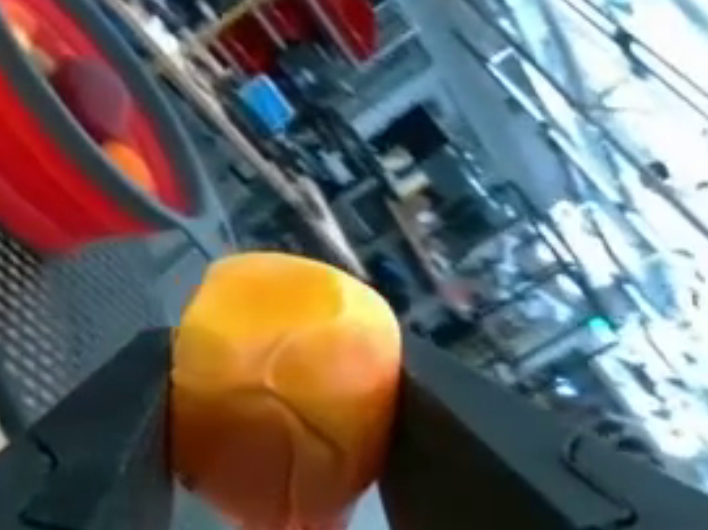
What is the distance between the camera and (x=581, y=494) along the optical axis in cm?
6.9

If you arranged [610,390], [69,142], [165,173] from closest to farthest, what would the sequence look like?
[69,142] < [165,173] < [610,390]

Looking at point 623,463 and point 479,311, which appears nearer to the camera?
point 623,463

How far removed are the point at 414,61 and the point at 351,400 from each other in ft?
17.157

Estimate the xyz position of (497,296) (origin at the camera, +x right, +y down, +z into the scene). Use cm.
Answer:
(78.6, 17.3, 515.1)

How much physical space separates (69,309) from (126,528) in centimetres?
37.8

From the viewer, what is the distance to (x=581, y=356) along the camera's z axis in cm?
513.2

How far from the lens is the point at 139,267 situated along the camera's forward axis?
0.547m

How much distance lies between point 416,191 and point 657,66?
141.3cm

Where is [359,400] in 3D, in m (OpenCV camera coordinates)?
(0.000, 0.014, 0.089)

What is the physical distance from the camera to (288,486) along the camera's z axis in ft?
0.293

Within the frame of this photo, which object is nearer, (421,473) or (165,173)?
(421,473)

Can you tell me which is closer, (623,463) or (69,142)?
(623,463)

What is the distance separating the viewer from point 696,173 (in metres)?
4.859

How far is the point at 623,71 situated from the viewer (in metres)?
4.969

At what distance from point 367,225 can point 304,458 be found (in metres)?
5.168

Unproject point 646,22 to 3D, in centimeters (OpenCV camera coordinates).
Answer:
(153.1, -131.7, 486.5)

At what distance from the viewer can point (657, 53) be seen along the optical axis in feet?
15.889

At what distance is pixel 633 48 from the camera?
191.46 inches

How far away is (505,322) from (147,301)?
474.9 centimetres

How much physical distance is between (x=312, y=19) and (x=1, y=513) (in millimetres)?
5158

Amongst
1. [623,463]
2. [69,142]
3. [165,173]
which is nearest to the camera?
[623,463]

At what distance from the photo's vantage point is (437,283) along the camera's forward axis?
17.030ft
